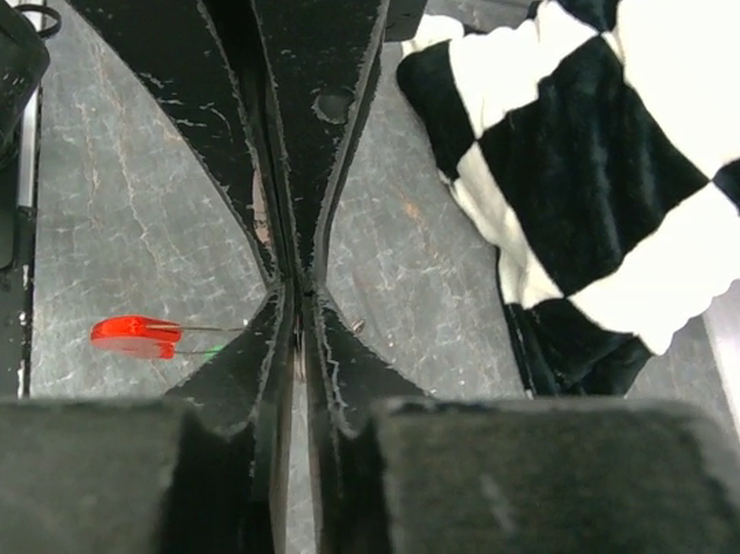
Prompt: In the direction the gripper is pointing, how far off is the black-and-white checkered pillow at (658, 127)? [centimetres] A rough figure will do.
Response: About 26 cm.

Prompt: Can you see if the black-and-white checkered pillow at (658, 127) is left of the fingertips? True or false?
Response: false

